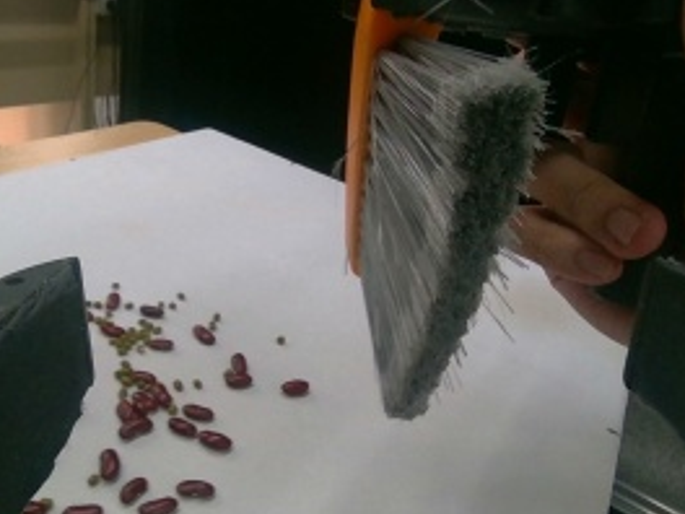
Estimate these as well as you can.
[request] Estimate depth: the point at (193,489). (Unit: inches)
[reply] Somewhere near 9.3 in.
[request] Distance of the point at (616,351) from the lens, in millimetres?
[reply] The depth is 426 mm.
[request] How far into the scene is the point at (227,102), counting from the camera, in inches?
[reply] Somewhere near 49.9 in.
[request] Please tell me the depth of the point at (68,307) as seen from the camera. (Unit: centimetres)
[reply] Approximately 8.1 cm.
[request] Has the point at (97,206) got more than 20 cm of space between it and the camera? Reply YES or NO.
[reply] YES
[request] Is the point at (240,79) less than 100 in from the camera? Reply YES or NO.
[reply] YES
